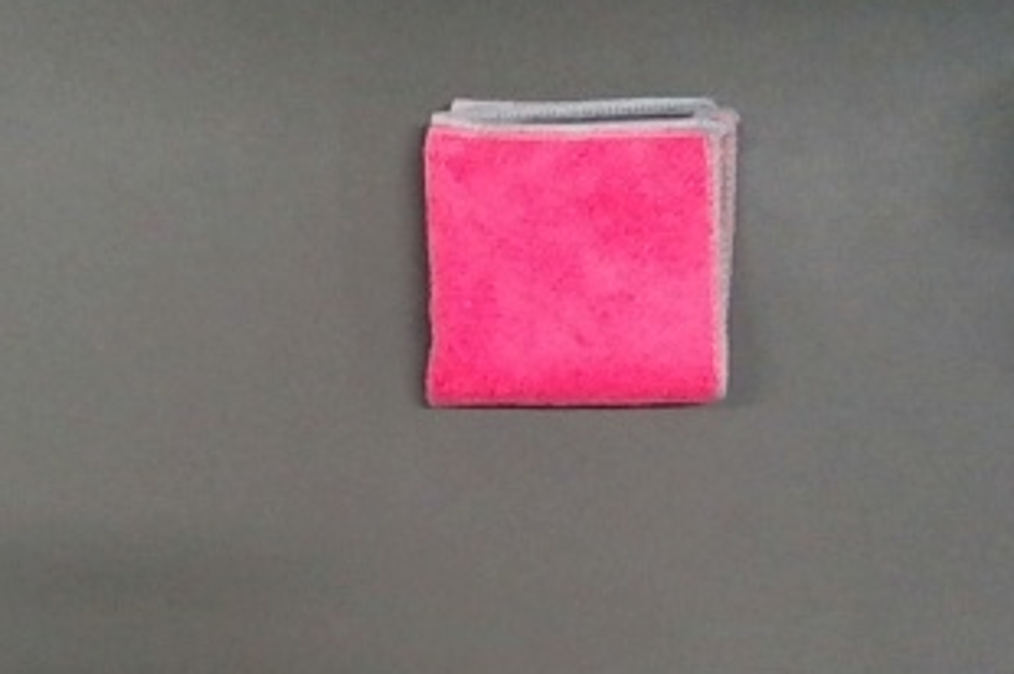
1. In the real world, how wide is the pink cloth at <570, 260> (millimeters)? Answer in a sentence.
The physical width of the pink cloth at <570, 260> comes out to 121 millimeters.
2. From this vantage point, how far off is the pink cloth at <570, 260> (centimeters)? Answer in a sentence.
The pink cloth at <570, 260> lies at roughly 50.6 centimeters from the camera.
